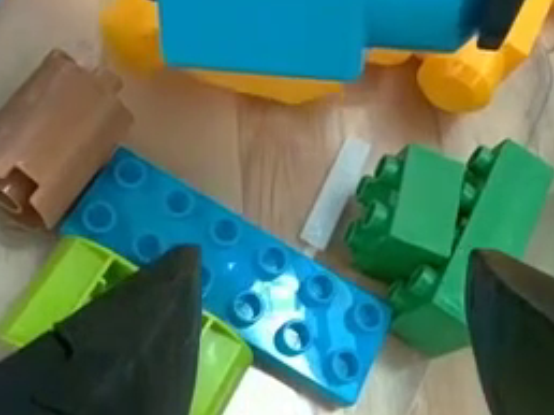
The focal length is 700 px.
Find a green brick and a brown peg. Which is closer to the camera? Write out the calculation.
Green brick: pixel (512, 175), depth: about 21.7 cm
Brown peg: pixel (44, 145), depth: about 18.3 cm
Compare the depths: 18.3 < 21.7
Closer to the camera: brown peg
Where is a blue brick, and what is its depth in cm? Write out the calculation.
Position in the image: (310, 321)
Endpoints: (87, 194), (369, 362)
Apparent size = sqrt((369 - 87)^2 + (362 - 194)^2) = 328 px
Real size: about 9.5 cm
Distance from the camera = focal length * real size / apparent size = 700 * 9.5 / 328 = 20.3 cm
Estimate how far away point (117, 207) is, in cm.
19.9
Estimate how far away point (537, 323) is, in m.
0.082
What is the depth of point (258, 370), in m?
0.205
